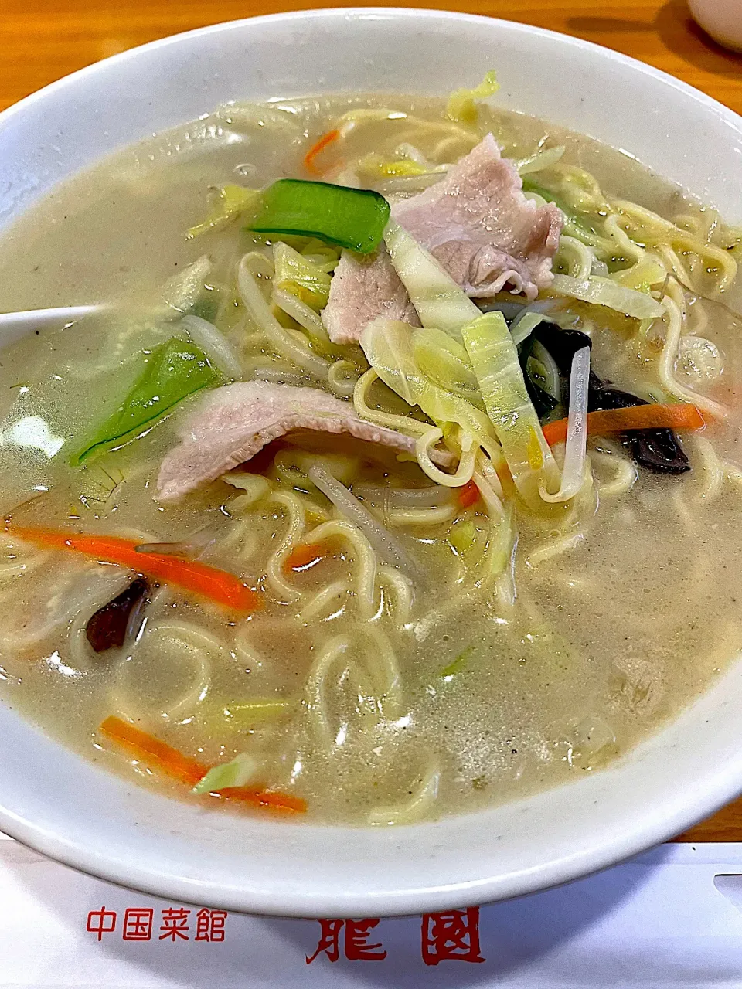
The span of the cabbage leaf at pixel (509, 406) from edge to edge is 1.1 cm.
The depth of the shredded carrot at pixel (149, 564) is 27.2 cm.
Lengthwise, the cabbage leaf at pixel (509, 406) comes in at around 5.1 cm.
